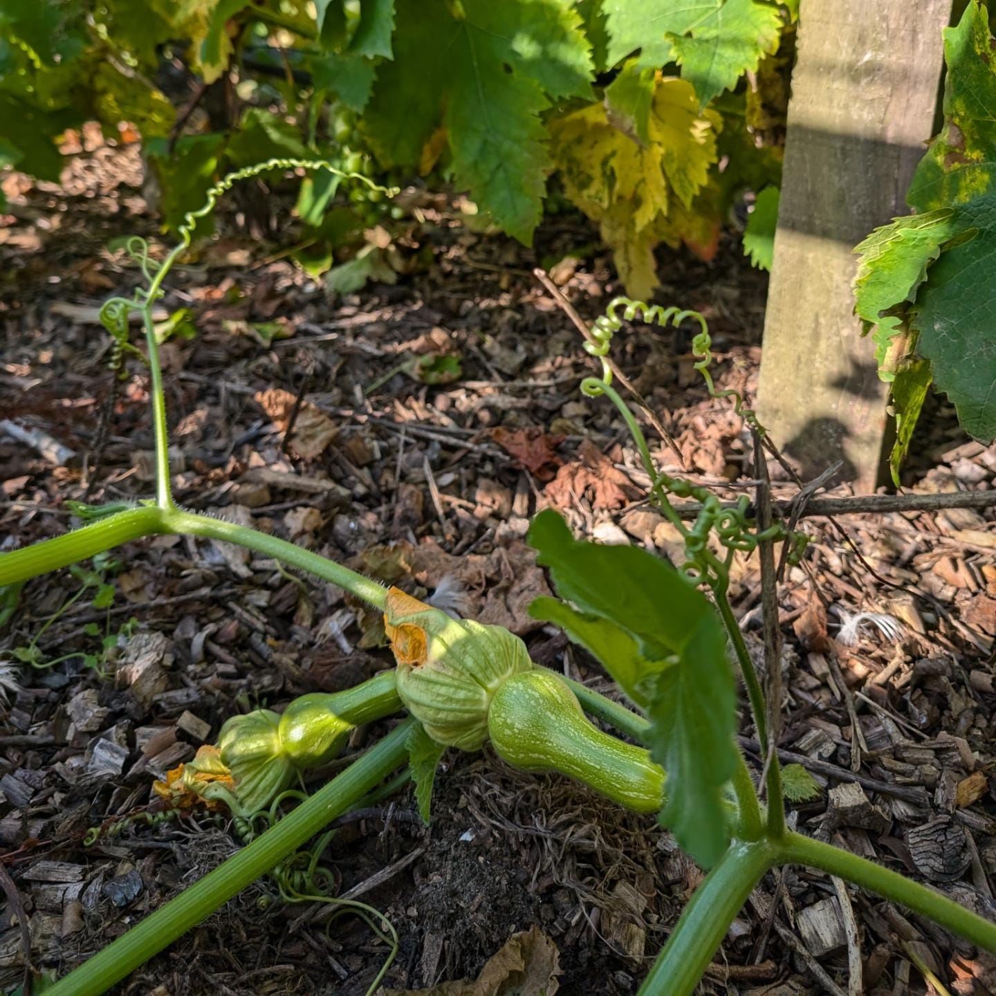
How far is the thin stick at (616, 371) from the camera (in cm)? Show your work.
Opposite edges: (536, 268), (685, 463)
Physical span: about 9.4 cm
Span in the image = sqrt((685 - 536)^2 + (463 - 268)^2) = 245 px
Focal length: about 1400 px
Distance = focal length * physical span / span in the image = 1400 * 9.4 / 245 = 53.7 cm
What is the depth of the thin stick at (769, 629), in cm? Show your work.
Opposite edges: (764, 446), (777, 829)
Physical span: about 12.8 cm
Span in the image = sqrt((777 - 764)^2 + (829 - 446)^2) = 383 px
Distance = focal length * physical span / span in the image = 1400 * 12.8 / 383 = 46.8 cm
